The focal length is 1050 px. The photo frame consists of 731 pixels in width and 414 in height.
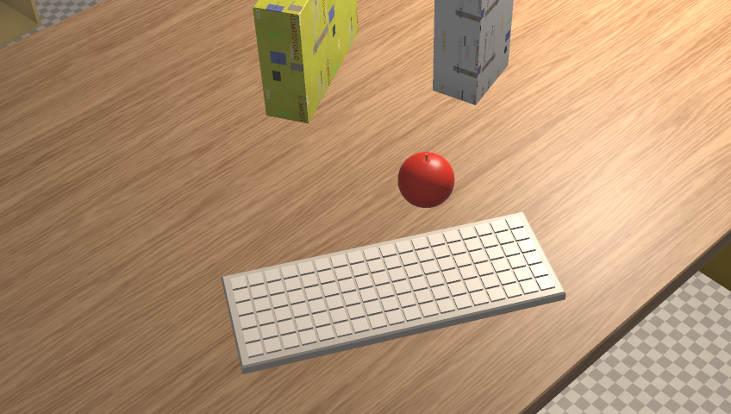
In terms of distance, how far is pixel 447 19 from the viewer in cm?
131.2

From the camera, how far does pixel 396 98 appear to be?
4.582 feet

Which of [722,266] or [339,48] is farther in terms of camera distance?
[722,266]

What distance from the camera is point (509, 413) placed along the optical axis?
1045 mm

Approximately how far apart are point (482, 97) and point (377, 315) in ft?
1.33

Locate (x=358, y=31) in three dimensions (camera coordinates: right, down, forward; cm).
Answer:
(-1.0, -25.1, 149.9)

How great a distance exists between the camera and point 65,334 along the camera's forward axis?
1132 millimetres

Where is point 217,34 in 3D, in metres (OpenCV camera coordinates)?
(-0.214, -0.250, 1.511)

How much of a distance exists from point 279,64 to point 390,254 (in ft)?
0.98

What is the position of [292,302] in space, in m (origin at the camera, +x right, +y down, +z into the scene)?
(-0.079, 0.103, 1.132)

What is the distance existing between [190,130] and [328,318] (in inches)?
14.96

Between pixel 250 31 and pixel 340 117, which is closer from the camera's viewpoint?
pixel 340 117

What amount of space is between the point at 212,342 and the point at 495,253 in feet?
1.07

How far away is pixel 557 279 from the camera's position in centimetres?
114.8

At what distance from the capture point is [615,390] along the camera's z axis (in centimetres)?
192.2

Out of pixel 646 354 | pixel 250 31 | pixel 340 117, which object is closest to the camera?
pixel 340 117

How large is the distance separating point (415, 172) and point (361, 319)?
0.650 ft

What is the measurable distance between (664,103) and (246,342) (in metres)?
0.65

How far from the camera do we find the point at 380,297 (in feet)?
3.72

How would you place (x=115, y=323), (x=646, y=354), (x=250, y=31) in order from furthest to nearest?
(x=646, y=354)
(x=250, y=31)
(x=115, y=323)

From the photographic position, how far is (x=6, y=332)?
3.728 feet

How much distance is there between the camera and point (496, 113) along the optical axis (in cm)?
136.9
